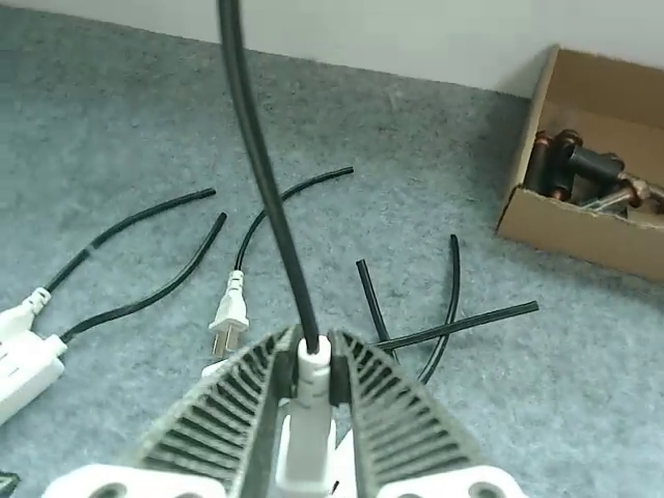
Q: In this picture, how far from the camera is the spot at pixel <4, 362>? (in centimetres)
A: Around 24.8cm.
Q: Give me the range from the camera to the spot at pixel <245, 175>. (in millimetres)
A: Around 346mm.
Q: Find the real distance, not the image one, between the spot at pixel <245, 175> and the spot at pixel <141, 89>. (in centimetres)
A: Around 14.0cm.
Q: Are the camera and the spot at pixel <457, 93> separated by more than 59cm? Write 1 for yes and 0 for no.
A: 0
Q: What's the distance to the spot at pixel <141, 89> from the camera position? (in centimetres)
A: Around 40.1cm.
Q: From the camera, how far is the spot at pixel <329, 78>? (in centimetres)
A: Around 40.8cm.
